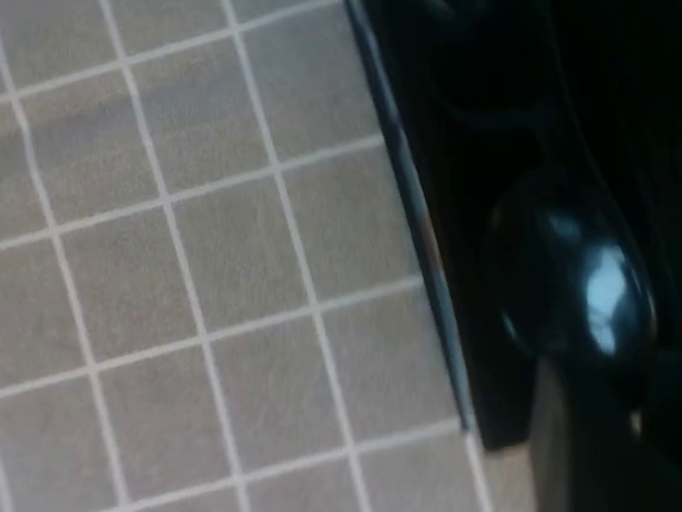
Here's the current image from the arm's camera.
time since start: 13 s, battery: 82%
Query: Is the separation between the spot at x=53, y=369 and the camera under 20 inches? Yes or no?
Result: Yes
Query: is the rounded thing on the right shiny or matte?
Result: shiny
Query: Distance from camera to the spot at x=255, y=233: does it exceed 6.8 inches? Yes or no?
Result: Yes
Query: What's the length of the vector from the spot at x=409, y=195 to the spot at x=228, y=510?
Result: I get 4.7 inches.
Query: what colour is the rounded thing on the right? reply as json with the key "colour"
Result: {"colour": "black"}
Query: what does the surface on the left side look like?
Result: beige squares with pale grid lines
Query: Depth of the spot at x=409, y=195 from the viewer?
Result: It's 9.6 inches away.
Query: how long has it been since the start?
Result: it's been 13 seconds since the start.
